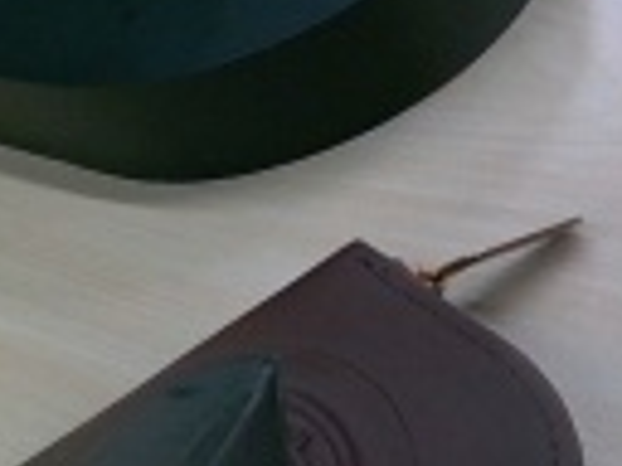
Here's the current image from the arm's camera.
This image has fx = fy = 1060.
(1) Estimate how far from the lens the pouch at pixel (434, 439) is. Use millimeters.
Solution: 151
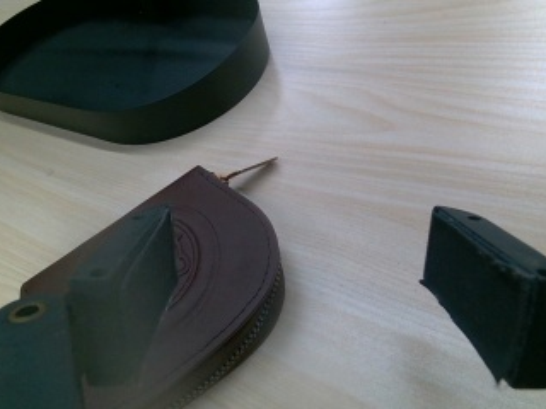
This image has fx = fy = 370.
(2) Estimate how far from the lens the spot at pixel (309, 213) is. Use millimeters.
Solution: 181
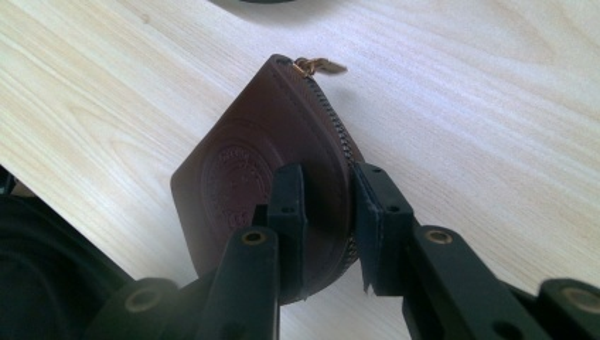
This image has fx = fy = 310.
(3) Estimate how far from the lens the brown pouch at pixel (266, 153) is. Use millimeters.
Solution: 122
